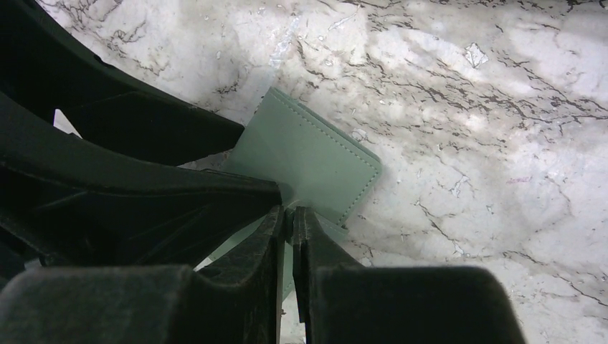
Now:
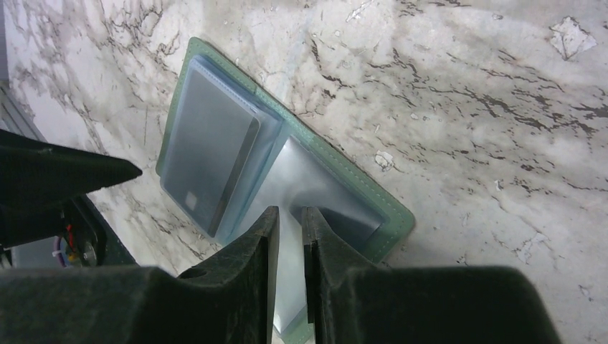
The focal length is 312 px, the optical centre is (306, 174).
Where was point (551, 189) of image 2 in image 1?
[469, 147]
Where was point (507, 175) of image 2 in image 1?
[444, 140]
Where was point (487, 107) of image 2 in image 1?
[431, 96]
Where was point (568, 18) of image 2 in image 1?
[474, 43]
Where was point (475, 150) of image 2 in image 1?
[424, 125]
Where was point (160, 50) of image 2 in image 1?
[116, 37]
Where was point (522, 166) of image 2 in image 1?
[453, 133]
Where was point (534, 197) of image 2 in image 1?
[460, 153]
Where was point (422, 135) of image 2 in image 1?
[388, 115]
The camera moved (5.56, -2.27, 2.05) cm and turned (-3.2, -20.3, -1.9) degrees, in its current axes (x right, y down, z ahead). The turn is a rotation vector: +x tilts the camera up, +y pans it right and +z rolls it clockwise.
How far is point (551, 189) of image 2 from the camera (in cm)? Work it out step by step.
In image 1: (469, 147)
Lens distortion: small
Corrected for the turn = (469, 147) rotated by (3.2, 20.3, 1.9) degrees = (655, 127)
Disparity in x = 655 − 551 = 104 px
Pixels from centre = 655 − 306 = 349 px
Depth = (focal length × move right − pixels from centre × move ahead) ÷ disparity = (312 × 5.56 − 349 × 2.05) ÷ 104 = (1734.72 − 715.45) ÷ 104 = 1019.27 ÷ 104 = 9.8 cm
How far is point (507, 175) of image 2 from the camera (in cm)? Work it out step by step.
In image 1: (444, 140)
Lens distortion: small
Corrected for the turn = (444, 140) rotated by (3.2, 20.3, 1.9) degrees = (613, 118)
Disparity in x = 613 − 507 = 106 px
Pixels from centre = 613 − 306 = 307 px
Depth = (focal length × move right − pixels from centre × move ahead) ÷ disparity = (312 × 5.56 − 307 × 2.05) ÷ 106 = (1734.72 − 629.35) ÷ 106 = 1105.37 ÷ 106 = 10.4 cm
